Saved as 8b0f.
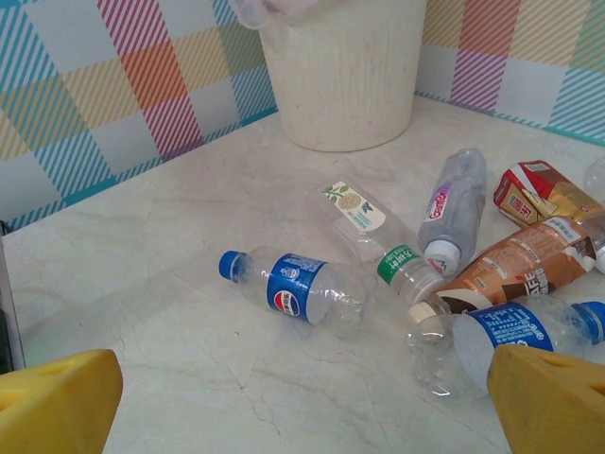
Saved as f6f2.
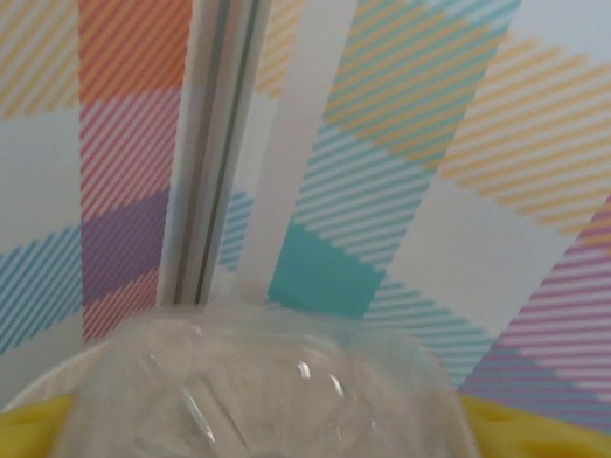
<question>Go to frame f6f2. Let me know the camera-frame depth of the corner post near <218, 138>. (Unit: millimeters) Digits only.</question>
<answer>359</answer>
